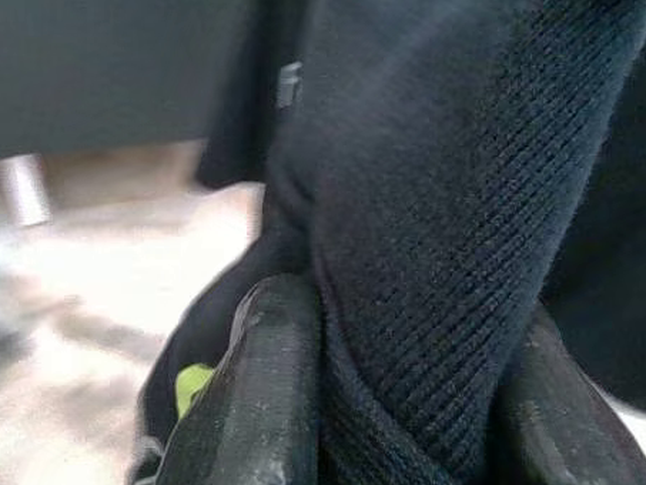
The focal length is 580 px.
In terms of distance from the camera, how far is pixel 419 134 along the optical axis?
0.222 feet

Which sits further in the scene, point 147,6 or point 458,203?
point 147,6

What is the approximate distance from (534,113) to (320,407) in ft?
0.131

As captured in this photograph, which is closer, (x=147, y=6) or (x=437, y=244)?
(x=437, y=244)

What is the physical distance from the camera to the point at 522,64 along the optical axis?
2.41 inches

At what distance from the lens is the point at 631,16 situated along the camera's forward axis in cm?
6.0

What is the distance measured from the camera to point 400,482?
0.061 metres

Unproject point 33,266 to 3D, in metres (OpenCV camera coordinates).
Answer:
(-0.500, 0.041, 1.015)

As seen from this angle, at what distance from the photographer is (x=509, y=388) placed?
62 millimetres

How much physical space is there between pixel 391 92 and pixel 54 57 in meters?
0.930

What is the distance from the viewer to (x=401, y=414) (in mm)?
62

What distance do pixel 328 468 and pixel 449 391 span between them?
16 mm

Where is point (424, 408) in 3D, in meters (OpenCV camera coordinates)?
(0.011, 0.018, 0.061)

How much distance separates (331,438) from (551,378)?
0.082 feet

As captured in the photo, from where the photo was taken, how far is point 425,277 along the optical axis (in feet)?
0.208

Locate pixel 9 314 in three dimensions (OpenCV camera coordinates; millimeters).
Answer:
(-503, 116, 941)

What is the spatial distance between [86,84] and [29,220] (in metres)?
0.326

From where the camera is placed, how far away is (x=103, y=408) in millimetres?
850

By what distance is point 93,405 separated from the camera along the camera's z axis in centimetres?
85.2
